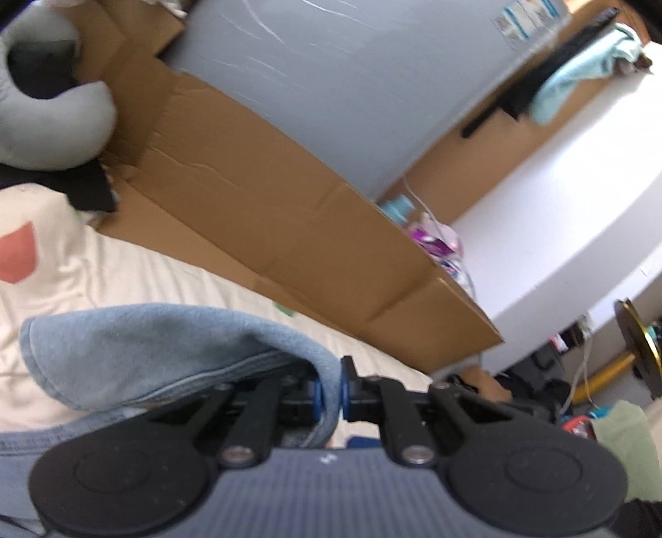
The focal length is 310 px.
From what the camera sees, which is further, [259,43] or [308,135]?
[308,135]

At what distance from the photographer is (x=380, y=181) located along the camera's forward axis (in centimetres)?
48.0

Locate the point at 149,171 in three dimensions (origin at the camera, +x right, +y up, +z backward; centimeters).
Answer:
(-28.6, 19.0, -39.9)

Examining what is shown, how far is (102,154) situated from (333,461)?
556 mm

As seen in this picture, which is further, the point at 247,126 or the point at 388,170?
the point at 388,170

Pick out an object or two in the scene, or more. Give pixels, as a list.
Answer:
- blue-grey garment (166,352)

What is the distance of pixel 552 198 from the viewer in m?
0.57

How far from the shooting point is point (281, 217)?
457mm

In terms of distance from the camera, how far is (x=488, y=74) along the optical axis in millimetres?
340

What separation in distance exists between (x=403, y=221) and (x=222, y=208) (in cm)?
30.4

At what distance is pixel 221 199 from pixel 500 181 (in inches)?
28.43

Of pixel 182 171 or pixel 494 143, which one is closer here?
pixel 182 171

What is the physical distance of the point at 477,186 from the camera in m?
0.73

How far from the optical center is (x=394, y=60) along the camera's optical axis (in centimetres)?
33.7

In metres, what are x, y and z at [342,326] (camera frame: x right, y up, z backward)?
(0.026, -0.070, -0.591)

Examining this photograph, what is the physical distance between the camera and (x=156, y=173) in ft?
1.32

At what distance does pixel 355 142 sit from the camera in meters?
0.43

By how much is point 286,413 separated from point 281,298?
43.7 cm
